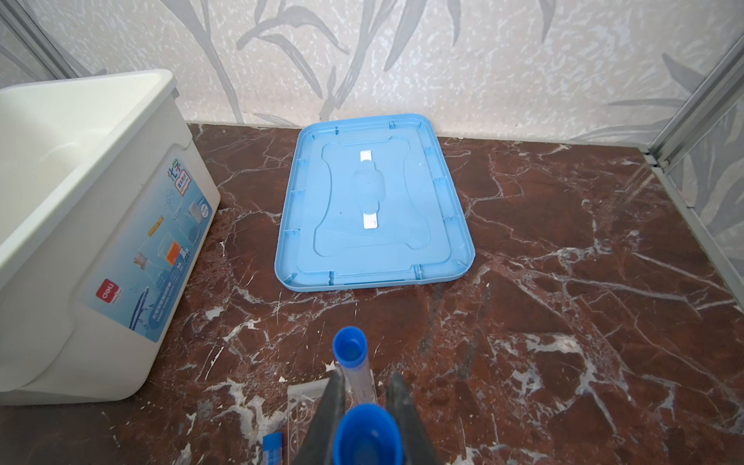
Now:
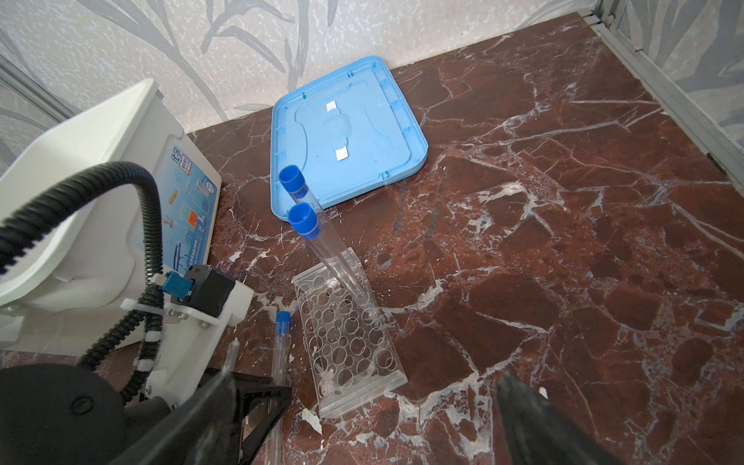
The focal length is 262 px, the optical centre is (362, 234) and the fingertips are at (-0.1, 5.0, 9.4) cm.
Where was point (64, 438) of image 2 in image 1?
out of view
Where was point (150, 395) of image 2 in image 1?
out of view
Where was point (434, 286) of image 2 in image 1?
[463, 456]
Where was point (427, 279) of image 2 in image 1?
[456, 442]
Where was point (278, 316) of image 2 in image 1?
[267, 442]
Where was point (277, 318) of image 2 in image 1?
[264, 444]
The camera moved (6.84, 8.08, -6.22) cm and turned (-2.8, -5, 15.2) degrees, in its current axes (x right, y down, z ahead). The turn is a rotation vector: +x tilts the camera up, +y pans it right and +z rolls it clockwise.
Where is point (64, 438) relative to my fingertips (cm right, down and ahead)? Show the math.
Same point in image 1: out of view, so can't triangulate
Depth by eye ≈ 9.4 cm
Right of the camera ≈ -10.7 cm
Down from the camera ≈ 6.9 cm
Offset = (right, down, depth) - fingertips = (-10.7, 6.9, 9.4) - (-0.1, 5.0, 9.4) = (-10.6, 1.9, 0.0) cm
Between the fingers? no
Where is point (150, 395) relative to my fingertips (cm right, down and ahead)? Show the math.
Same point in image 1: out of view, so can't triangulate
Depth by eye ≈ 17.8 cm
Right of the camera ≈ -14.4 cm
Down from the camera ≈ 10.2 cm
Offset = (right, down, depth) - fingertips = (-14.4, 10.2, 17.8) - (-0.1, 5.0, 9.4) = (-14.3, 5.2, 8.4) cm
Between the fingers? no
